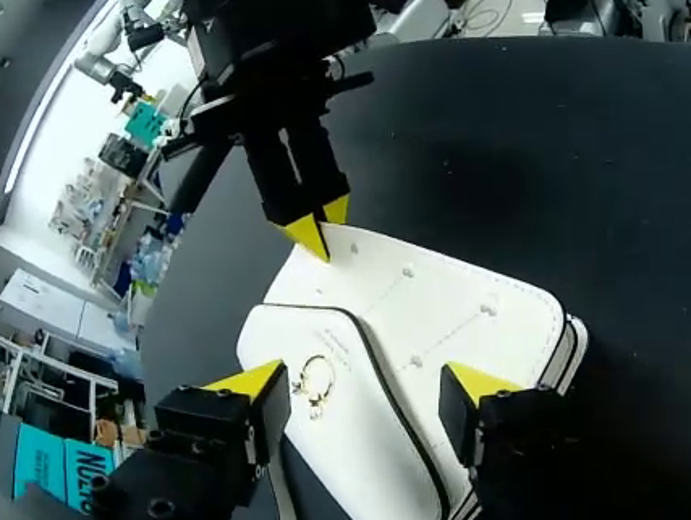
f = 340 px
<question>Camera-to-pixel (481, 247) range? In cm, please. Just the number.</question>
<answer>19.4</answer>
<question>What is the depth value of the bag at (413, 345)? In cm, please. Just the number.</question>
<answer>14.5</answer>
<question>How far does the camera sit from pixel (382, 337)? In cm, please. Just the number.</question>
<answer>16.1</answer>
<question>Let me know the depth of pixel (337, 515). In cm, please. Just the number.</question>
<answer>18.6</answer>
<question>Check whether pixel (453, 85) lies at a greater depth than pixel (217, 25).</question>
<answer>Yes.</answer>
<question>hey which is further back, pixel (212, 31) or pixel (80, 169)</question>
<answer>pixel (80, 169)</answer>
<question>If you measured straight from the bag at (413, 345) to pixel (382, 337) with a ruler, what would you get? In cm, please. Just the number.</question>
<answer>2.0</answer>
